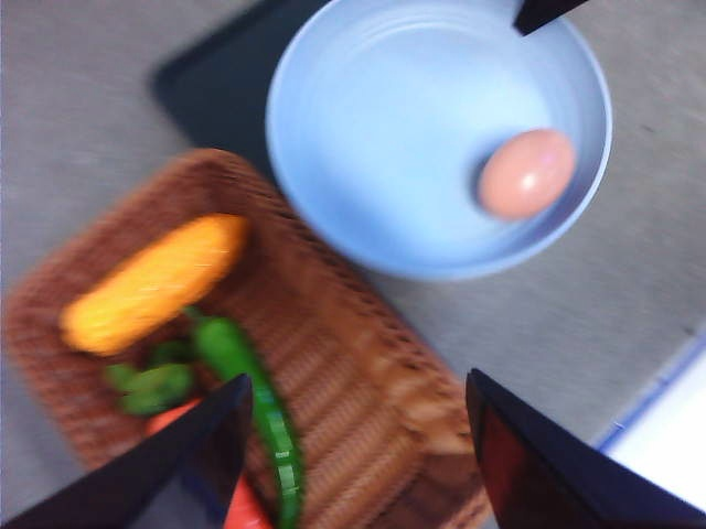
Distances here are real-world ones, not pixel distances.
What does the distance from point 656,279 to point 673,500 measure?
1.147 ft

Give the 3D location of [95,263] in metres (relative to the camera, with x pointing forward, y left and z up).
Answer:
(0.353, 0.190, 0.000)

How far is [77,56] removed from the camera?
1.522 feet

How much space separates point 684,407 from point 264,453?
0.292 meters

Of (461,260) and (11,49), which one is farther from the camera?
(11,49)

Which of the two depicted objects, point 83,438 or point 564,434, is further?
point 83,438

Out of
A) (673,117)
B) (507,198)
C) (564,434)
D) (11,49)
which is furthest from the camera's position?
(11,49)

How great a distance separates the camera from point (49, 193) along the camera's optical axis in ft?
1.389

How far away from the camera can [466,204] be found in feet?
0.999

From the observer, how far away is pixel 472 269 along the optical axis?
283mm

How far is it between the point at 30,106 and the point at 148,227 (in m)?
0.205

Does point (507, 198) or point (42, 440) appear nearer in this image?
point (507, 198)

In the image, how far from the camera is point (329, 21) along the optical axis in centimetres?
29.2

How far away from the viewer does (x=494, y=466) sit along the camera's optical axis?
0.106m

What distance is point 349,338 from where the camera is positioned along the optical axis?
34.7cm

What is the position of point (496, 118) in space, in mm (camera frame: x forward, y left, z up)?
(309, -80, 89)

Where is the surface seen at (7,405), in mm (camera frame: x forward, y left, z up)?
(371, 267, -105)

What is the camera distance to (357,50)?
30.8 cm

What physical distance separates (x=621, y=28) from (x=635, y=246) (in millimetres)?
206

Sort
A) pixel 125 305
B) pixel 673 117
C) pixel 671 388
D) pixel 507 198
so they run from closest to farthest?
pixel 507 198, pixel 125 305, pixel 671 388, pixel 673 117

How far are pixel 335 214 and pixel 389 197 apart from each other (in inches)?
1.43

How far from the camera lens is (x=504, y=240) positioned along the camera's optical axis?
295 mm

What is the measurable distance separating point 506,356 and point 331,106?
0.214 meters
